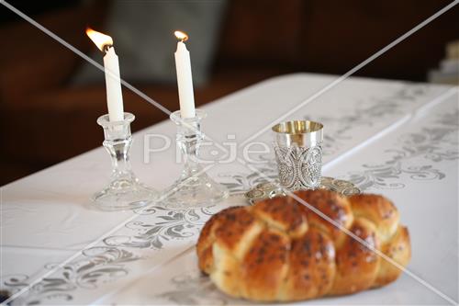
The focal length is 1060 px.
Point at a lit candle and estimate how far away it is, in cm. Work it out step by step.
Position in the image: (110, 74)
Opposite edges: (101, 33), (119, 120)
Size in pixels = √((119 - 101)² + (120 - 33)²) = 89 px
True size ≈ 10.4 cm
Distance from the camera = focal length · true size / size in pixels = 1060 · 10.4 / 89 = 123.9 cm
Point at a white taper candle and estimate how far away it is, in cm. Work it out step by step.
Position in the image: (184, 80)
Opposite edges: (176, 32), (188, 117)
Size in pixels = √((188 - 176)² + (117 - 32)²) = 86 px
True size ≈ 9.9 cm
Distance from the camera = focal length · true size / size in pixels = 1060 · 9.9 / 86 = 122.0 cm
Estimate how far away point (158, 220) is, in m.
1.216
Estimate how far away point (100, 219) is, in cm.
123.0
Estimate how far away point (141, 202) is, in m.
1.263
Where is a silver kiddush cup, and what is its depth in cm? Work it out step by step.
Position in the image: (298, 153)
Opposite edges: (296, 120), (301, 188)
Size in pixels = √((301 - 296)² + (188 - 120)²) = 68 px
True size ≈ 7.9 cm
Distance from the camera = focal length · true size / size in pixels = 1060 · 7.9 / 68 = 123.1 cm
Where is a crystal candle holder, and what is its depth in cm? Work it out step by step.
Position in the image: (192, 170)
Opposite edges: (188, 118), (195, 208)
Size in pixels = √((195 - 188)² + (208 - 118)²) = 90 px
True size ≈ 10.8 cm
Distance from the camera = focal length · true size / size in pixels = 1060 · 10.8 / 90 = 127.2 cm
